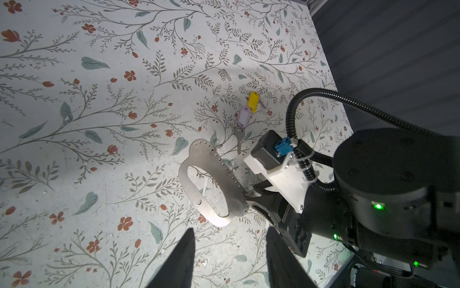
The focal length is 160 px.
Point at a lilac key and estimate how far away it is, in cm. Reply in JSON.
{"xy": [245, 111], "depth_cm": 33.4}
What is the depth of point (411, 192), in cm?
9.7
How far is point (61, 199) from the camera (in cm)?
18.7
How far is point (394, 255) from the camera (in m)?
0.144
